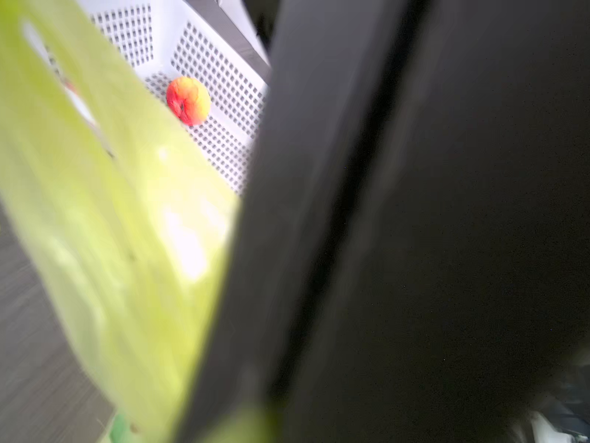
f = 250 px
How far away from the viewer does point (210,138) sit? It's 45.4 cm away.
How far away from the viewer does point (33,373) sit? It's 24.7 cm away.
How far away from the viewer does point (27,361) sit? It's 24.7 cm away.
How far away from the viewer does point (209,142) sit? It's 44.8 cm away.
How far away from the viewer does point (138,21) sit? It's 37.5 cm away.
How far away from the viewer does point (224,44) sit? It's 41.6 cm away.
